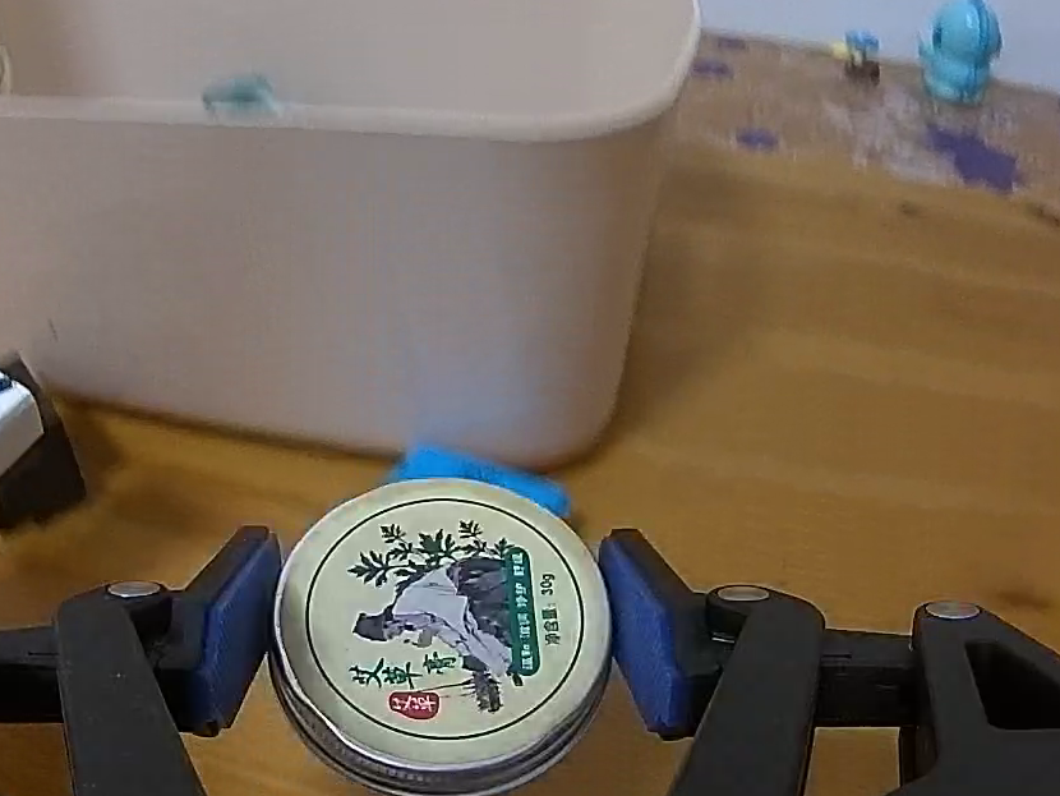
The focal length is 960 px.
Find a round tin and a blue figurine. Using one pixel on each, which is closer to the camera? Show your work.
Round tin: at (445, 620), depth ≈ 12.3 cm
Blue figurine: at (962, 44), depth ≈ 51.8 cm
Compare the depths: 12.3 < 51.8
Answer: round tin
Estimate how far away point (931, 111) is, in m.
0.523
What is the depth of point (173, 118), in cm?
21.5
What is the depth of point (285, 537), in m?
0.268
